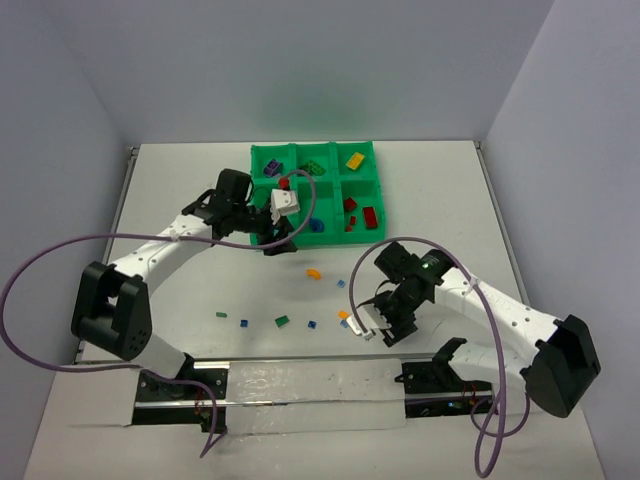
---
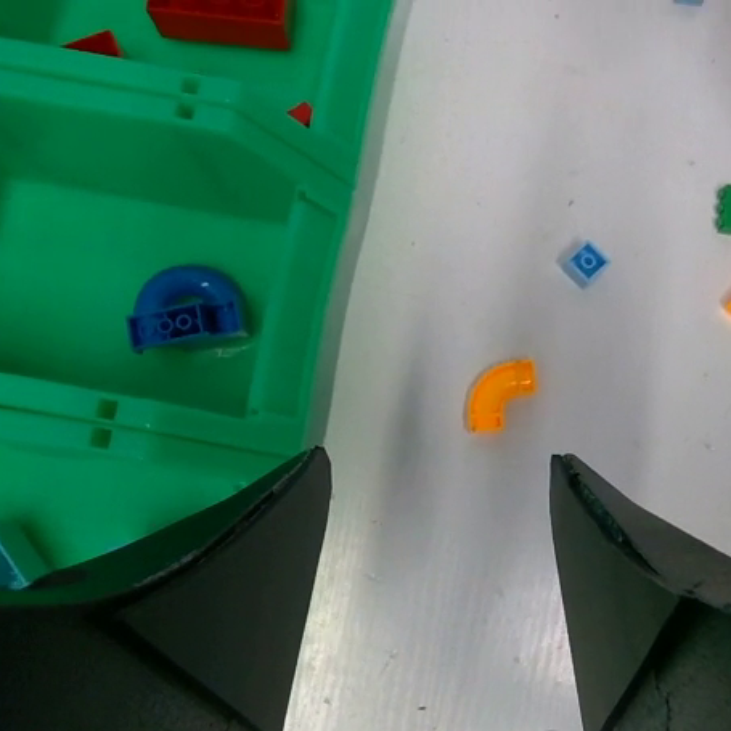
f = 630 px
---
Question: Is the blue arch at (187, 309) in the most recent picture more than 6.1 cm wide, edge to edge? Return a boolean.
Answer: False

